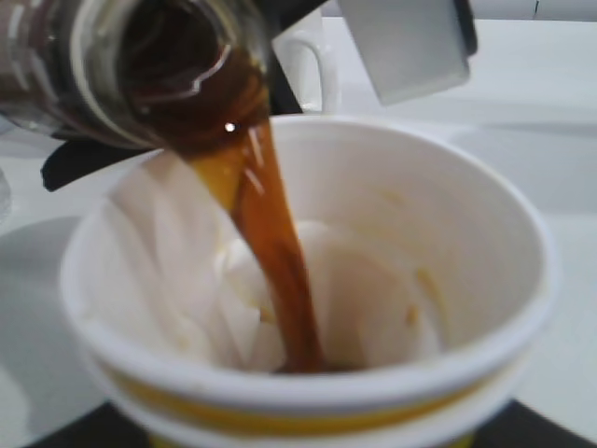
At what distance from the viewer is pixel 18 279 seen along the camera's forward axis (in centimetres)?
22.4

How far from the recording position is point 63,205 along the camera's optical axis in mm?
276

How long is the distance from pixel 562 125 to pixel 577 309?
0.18 metres

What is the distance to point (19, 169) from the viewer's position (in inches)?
12.50

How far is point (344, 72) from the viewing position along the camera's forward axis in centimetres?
43.6

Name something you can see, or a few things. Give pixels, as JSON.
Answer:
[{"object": "cup", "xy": [373, 299]}, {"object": "coffee", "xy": [279, 271]}]

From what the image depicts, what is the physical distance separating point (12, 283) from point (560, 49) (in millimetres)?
481

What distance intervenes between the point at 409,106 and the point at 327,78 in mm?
109

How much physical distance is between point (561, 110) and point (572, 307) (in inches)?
7.91

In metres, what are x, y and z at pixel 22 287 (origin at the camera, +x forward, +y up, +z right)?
(0.220, -0.037, -0.131)

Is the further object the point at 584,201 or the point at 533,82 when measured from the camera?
the point at 533,82

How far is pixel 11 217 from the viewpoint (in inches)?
10.62

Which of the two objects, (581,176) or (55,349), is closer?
(55,349)

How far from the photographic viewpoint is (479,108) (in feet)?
1.16

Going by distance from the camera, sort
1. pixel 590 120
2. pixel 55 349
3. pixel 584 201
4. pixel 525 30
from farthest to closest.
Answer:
1. pixel 525 30
2. pixel 590 120
3. pixel 584 201
4. pixel 55 349

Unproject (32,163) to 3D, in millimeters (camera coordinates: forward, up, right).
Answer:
(324, 31, -186)

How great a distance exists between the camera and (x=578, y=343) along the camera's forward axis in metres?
0.18

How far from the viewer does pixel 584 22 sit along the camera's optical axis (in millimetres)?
499
